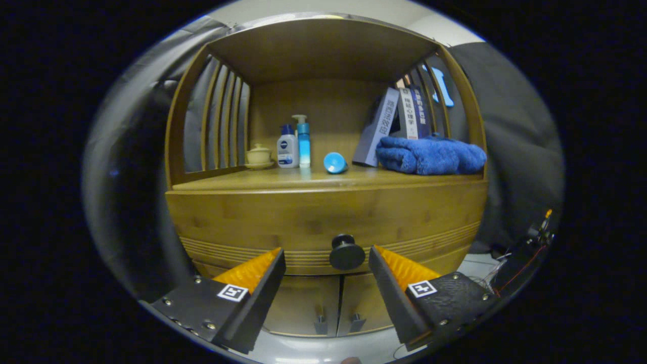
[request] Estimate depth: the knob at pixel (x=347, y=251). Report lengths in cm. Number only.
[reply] 15.0
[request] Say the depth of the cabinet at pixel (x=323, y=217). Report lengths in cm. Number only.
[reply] 18.4
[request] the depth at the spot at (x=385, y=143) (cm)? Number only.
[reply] 29.9
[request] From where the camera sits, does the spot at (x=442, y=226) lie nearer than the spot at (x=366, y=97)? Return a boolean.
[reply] true
